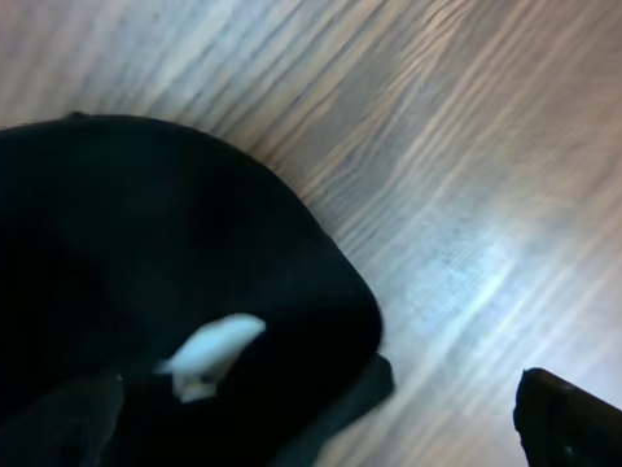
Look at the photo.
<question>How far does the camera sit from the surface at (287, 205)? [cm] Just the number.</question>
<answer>17.1</answer>
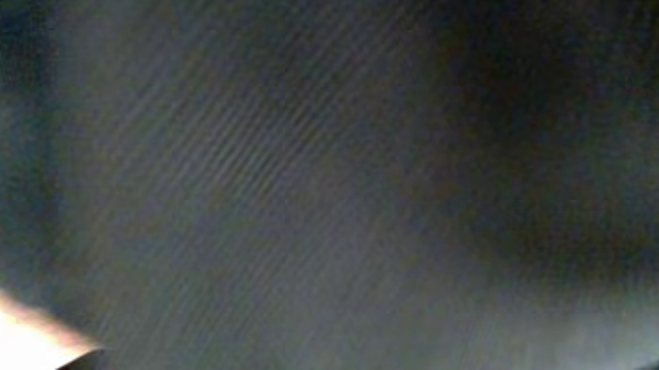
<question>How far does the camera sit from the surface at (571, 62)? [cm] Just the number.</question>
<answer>6.6</answer>
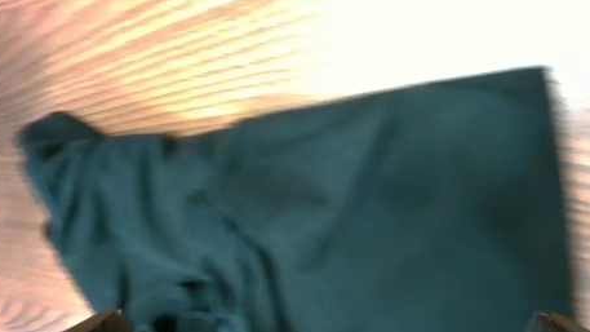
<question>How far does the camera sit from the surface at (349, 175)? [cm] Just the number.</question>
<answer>25.4</answer>
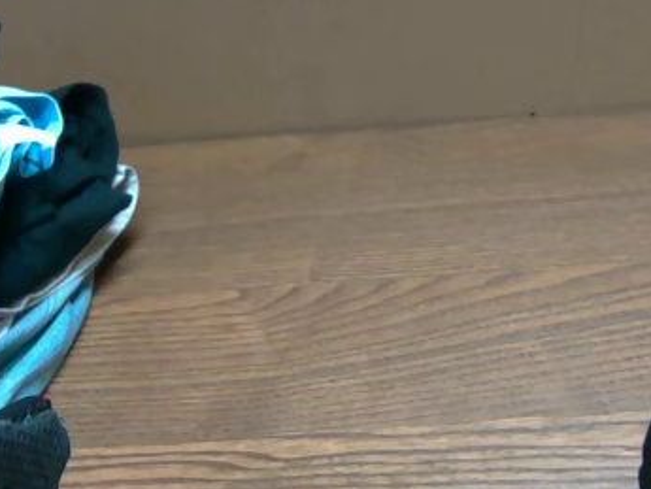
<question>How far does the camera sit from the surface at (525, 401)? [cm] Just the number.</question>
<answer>30.6</answer>
